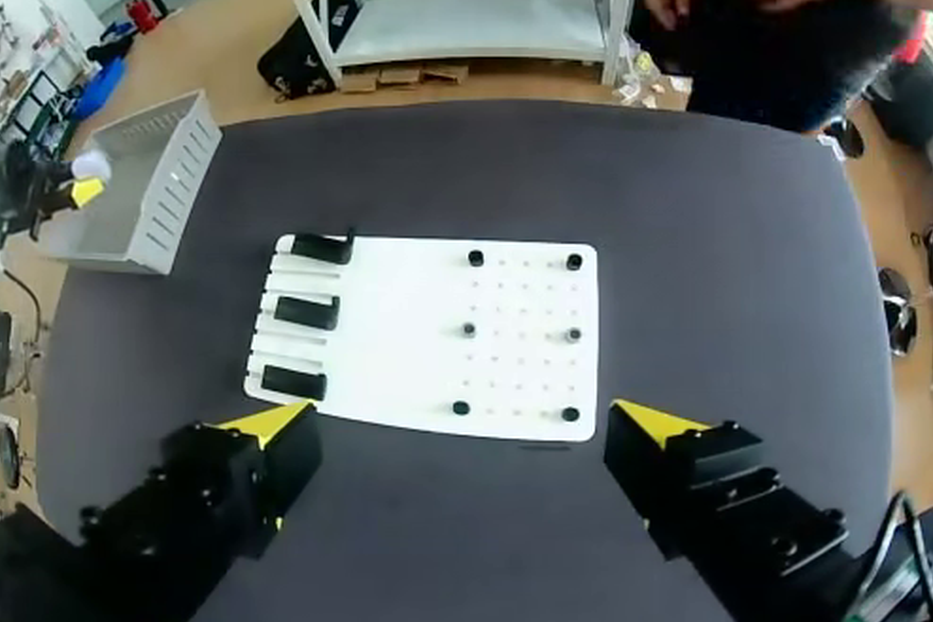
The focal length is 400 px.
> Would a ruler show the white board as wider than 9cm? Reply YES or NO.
YES.
